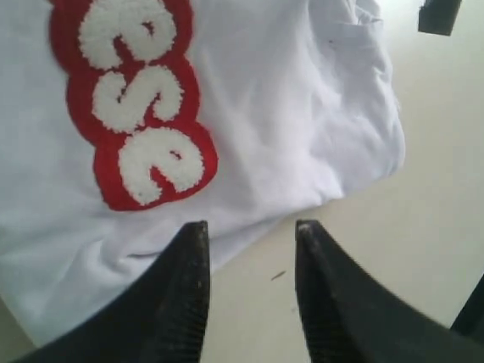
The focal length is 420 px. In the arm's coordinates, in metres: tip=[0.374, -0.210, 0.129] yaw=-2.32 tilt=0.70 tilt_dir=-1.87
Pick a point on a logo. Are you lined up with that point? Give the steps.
Logo: at (135, 100)
Going straight down, the gripper lands at: (115, 191)
Offset right in the image ~ 0.011 m
Offset up in the image ~ 0.046 m
Image right, in the arm's axes = (cos(yaw), sin(yaw)) = (cos(-2.32), sin(-2.32)) = (-0.681, -0.732)
Image up, in the arm's axes = (-sin(yaw), cos(yaw)) = (0.732, -0.681)
Move = offset right * image right + offset up * image up = 0.011 * (-0.681, -0.732) + 0.046 * (0.732, -0.681) = (0.026, -0.039) m
New position = tip + move = (0.374, -0.210) + (0.026, -0.039) = (0.400, -0.249) m
Length of the move = sqrt(0.026**2 + (-0.039)**2) = 0.047 m
Lined up (within 0.02 m)? 0.047 >= 0.02, so no
